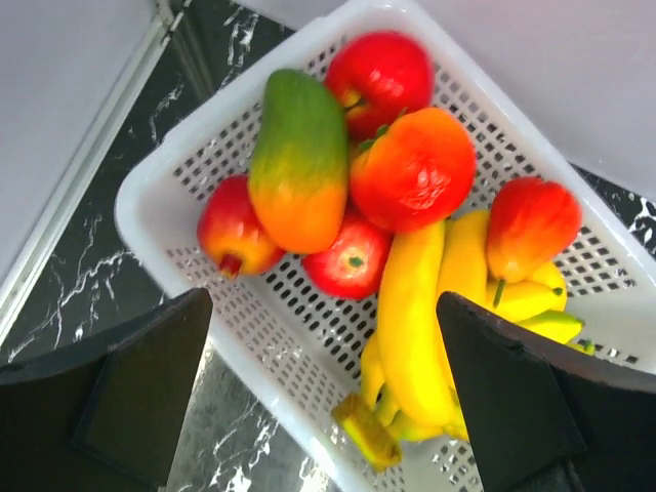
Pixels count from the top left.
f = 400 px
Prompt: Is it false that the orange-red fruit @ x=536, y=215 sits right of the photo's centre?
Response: No

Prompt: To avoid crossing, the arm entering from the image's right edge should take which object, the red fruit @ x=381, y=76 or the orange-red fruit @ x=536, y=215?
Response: The orange-red fruit

